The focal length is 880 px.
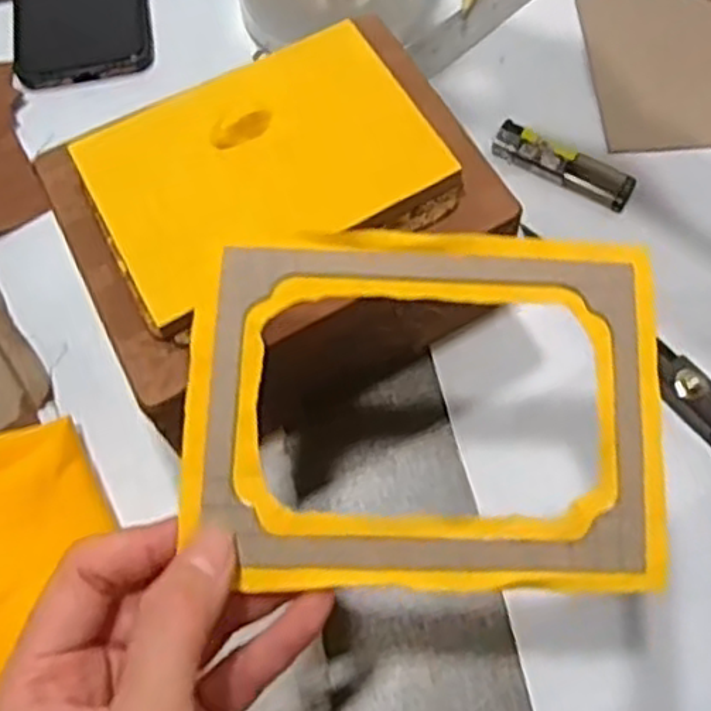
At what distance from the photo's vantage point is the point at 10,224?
499 millimetres

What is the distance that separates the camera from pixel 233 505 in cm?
28.4

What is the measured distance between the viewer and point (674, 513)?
16.42 inches

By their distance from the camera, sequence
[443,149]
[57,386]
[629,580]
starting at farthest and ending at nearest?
[57,386], [443,149], [629,580]

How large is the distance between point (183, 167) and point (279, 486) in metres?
0.160

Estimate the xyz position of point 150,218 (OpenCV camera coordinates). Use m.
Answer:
(-0.084, -0.057, 0.363)

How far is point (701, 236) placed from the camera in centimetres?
46.8

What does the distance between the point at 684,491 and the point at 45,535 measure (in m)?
0.289

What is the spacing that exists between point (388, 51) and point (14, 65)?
26.3 centimetres

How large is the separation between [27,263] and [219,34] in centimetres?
18.6

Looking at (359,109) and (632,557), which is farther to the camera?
(359,109)

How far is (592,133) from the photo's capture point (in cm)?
49.5

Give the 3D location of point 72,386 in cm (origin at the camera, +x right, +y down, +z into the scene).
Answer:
(-14.2, 1.3, 46.4)

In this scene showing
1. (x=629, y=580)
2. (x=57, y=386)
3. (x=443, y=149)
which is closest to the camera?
(x=629, y=580)

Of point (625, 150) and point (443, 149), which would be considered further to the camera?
point (625, 150)

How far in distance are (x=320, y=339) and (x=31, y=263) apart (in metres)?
0.165

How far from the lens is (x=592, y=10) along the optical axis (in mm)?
530

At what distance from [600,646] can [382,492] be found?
0.386ft

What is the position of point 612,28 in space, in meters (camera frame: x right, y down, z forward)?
(0.162, -0.205, 0.521)

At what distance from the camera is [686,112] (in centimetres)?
49.0

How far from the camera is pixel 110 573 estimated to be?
28.5 cm

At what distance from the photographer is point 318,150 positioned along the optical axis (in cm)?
37.1
